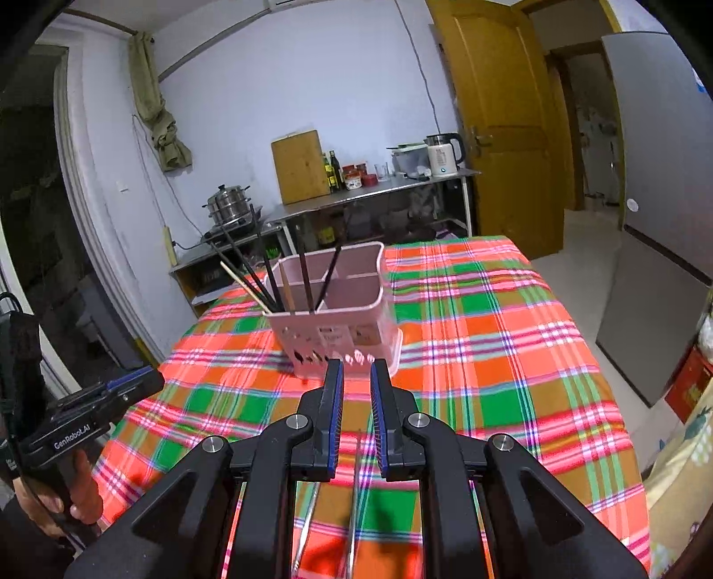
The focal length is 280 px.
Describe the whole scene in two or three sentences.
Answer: A black gripper points at a table with a colorful plaid cover, where a pink basket holds several thin sticks and two more sticks lie between the gripper's jaws. Another gripper, held by a hand, comes in from the left. Behind the table are a metal counter with a kettle, bottles and a wooden board, a pot on the left, an open wooden door and a grey refrigerator on the right.
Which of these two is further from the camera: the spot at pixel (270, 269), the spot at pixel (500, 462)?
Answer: the spot at pixel (270, 269)
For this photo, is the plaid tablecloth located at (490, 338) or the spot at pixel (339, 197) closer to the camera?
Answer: the plaid tablecloth located at (490, 338)
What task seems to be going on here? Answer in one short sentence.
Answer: Chopsticks seem to be being sorted into a pink basket using grippers.
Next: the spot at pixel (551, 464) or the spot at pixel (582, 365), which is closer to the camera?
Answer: the spot at pixel (551, 464)
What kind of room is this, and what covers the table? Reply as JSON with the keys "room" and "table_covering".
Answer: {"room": "kitchen", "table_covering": "plaid cloth"}
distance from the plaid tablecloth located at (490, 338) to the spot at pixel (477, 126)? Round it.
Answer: around 150 cm
